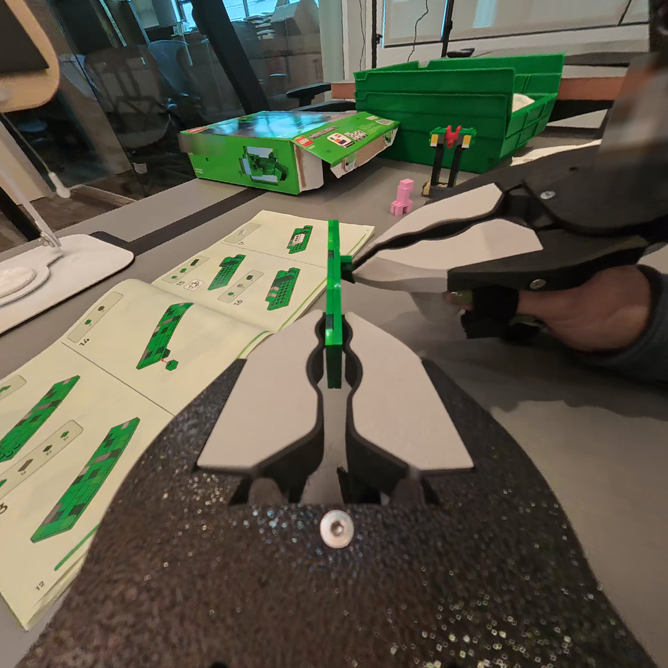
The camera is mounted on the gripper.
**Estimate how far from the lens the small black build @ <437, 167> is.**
about 0.384 m

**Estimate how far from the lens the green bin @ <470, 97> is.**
about 0.407 m

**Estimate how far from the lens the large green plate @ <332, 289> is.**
about 0.125 m

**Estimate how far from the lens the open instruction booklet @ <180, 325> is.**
about 0.228 m

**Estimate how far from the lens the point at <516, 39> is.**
about 2.789 m

